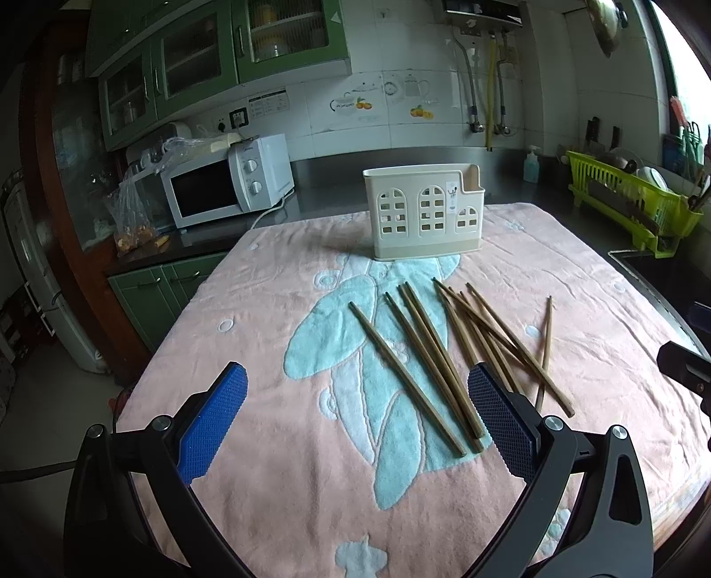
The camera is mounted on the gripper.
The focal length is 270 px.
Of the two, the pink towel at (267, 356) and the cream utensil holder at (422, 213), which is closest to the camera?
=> The pink towel
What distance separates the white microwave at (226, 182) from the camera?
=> 80.5 centimeters
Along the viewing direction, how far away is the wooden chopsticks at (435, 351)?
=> 27.3 centimeters
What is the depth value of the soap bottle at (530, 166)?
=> 90.2 centimeters
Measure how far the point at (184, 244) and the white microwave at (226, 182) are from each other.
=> 25.4 centimeters
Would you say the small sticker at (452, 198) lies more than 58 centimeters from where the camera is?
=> No
